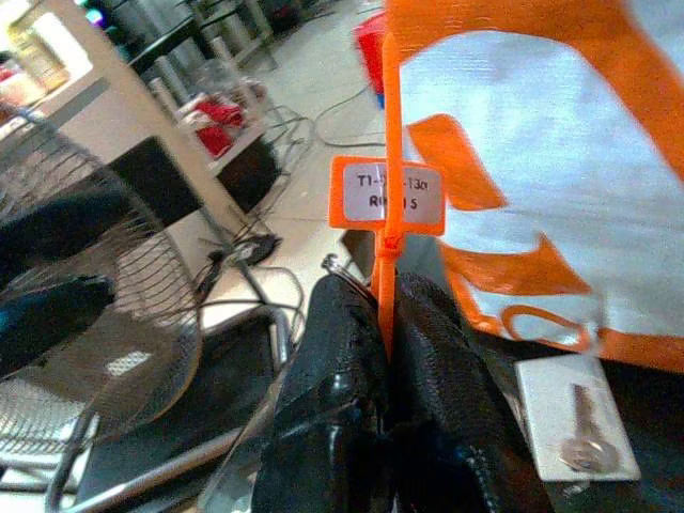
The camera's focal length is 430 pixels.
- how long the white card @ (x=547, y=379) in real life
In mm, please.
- 74 mm.
